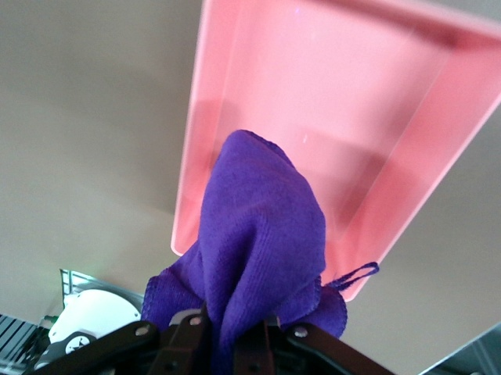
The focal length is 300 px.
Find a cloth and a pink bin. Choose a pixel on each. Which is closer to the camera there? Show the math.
Cloth: pixel (254, 263), depth ~ 11.2 cm
Pink bin: pixel (373, 91), depth ~ 33.7 cm
Comparison: 11.2 < 33.7
Answer: cloth
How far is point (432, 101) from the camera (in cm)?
32.1
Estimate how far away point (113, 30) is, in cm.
33.8
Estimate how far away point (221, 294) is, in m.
0.12
